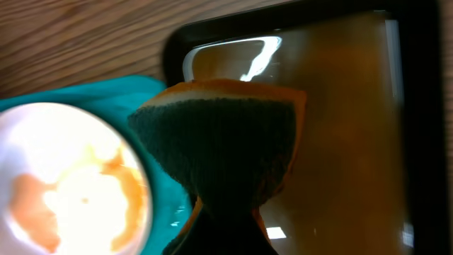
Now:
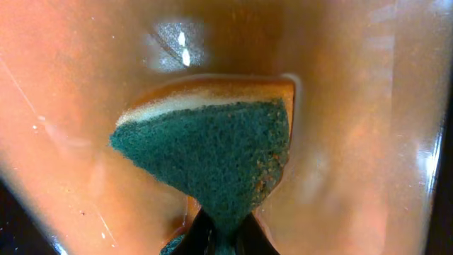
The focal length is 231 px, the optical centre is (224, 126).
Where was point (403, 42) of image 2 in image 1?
[384, 126]
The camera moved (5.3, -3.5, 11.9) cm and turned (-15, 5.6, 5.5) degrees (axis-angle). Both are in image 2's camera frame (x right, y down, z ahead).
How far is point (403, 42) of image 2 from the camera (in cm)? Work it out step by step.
In image 1: (384, 126)
Lens distortion: small
Corrected for the turn = (384, 126) rotated by (15, -5.6, -5.5) degrees = (355, 52)
Disparity in x = 355 − 403 = -48 px
Pixels from centre = 355 − 224 = 131 px
Depth = (focal length × move right − pixels from centre × move ahead) ÷ disparity = (231 × 5.3 − 131 × 11.9) ÷ (-48) = (1224.3 − 1558.9) ÷ (-48) = -334.6 ÷ (-48) = 7.0 cm
